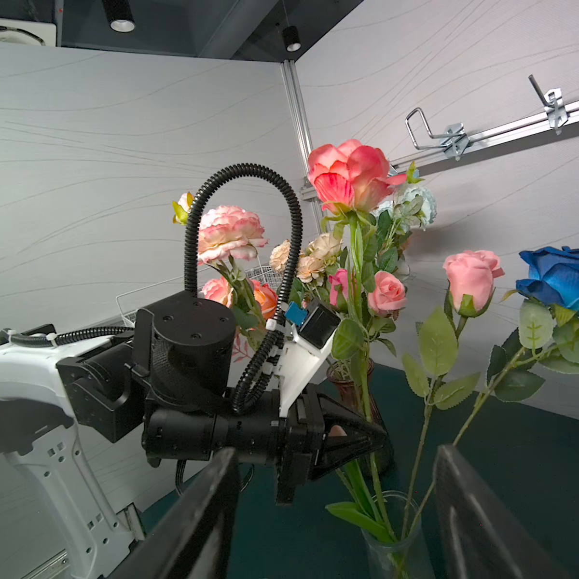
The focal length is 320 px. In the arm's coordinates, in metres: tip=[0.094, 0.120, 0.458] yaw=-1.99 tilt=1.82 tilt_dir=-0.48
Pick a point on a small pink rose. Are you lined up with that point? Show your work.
Small pink rose: at (473, 273)
Spot straight below the gripper: below the picture
Error right in the picture: about 0.136 m
Error up in the picture: about 0.220 m
Picture right, in the arm's axes = (cos(yaw), sin(yaw)) = (cos(-1.99), sin(-1.99)) = (-0.407, -0.913)
Picture up, in the arm's axes = (-sin(yaw), cos(yaw)) = (0.913, -0.407)
Move = error right * picture right + error up * picture up = 0.136 * (-0.407, -0.913) + 0.220 * (0.913, -0.407) = (0.146, -0.214) m
New position = tip + move = (0.094, 0.120) + (0.146, -0.214) = (0.240, -0.094) m
Distance to move = sqrt(0.146^2 + (-0.214)^2) = 0.259 m
Lined up (within 0.02 m)? 0.259 >= 0.02, so no
